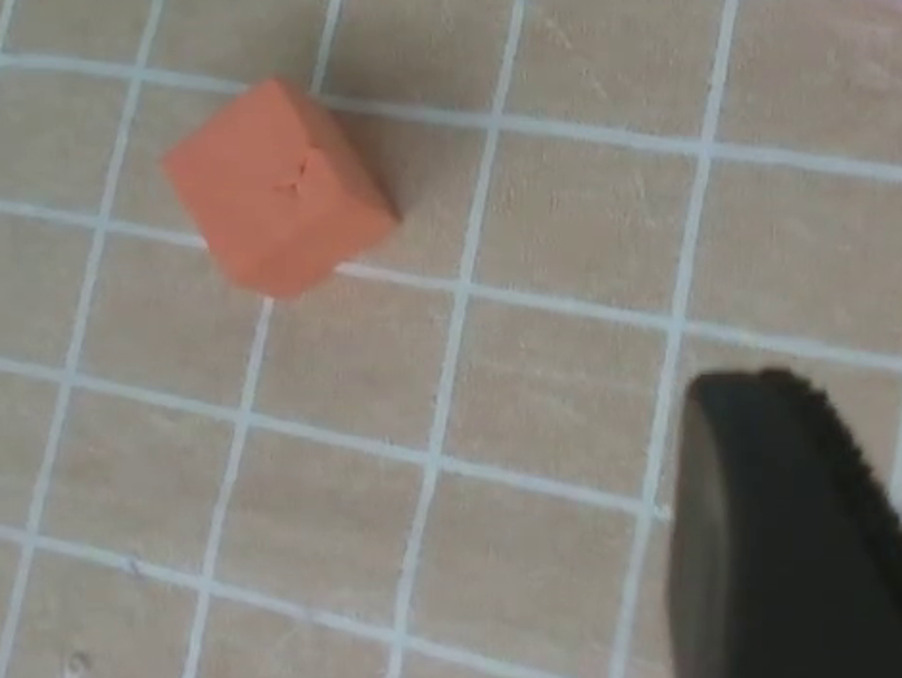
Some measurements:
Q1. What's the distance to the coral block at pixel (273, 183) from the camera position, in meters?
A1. 0.388 m

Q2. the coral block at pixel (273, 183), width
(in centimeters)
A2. 3.9 cm

